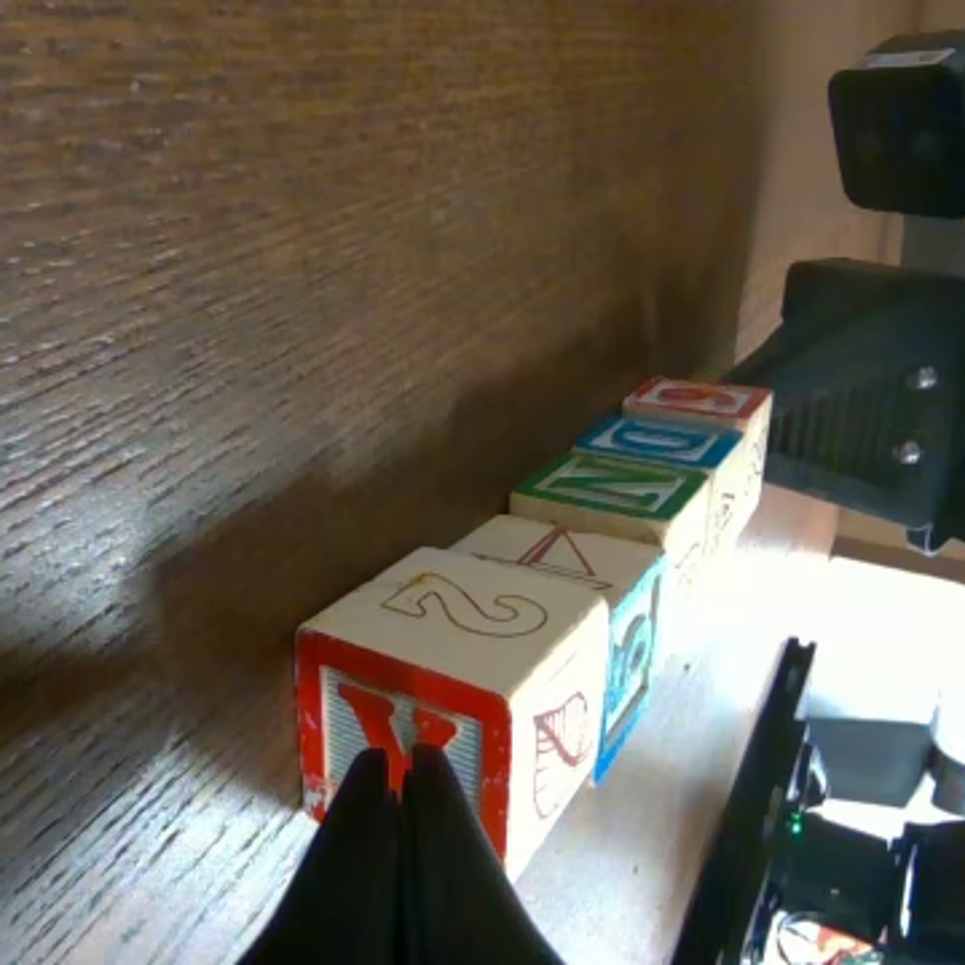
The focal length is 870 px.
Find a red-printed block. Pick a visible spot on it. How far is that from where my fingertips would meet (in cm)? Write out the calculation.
Where the fingertips would meet: pixel (398, 792), depth: about 9.5 cm
Red-printed block: pixel (454, 658), depth: about 10.3 cm
Forward = object depth - fingertip depth = 10.3 - 9.5 = 0.8 cm
Right of the fingertips: about 0.6 cm
Down from the fingertips: about -1.3 cm
Straight-line distance = sqrt(forward^2 + right^2 + down^2) = sqrt(0.8^2 + 0.6^2 + (-1.3)^2) = 1.6 cm
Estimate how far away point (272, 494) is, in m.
0.103
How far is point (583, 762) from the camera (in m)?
0.120
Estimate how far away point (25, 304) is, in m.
0.071
